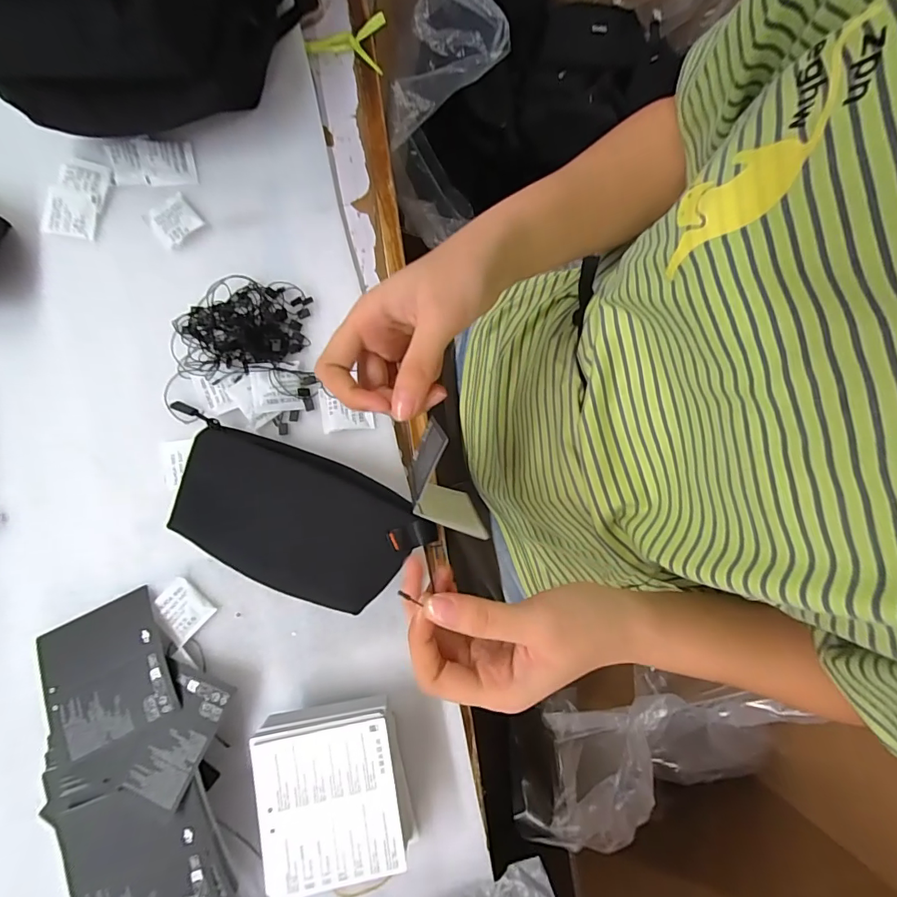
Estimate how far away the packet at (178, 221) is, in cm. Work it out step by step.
Endpoints: (155, 236), (192, 206)
Actual size ≈ 4.1 cm
Size in the image = √((192 - 155)² + (236 - 206)²) = 48 px
Focal length ≈ 450 px
Depth = focal length · actual size / size in the image = 450 · 4.1 / 48 = 38.4 cm
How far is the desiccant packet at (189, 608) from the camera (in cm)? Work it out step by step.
Endpoints: (200, 591), (163, 628)
Actual size ≈ 4.2 cm
Size in the image = √((200 - 163)² + (628 - 591)²) = 52 px
Depth = focal length · actual size / size in the image = 450 · 4.2 / 52 = 36.3 cm
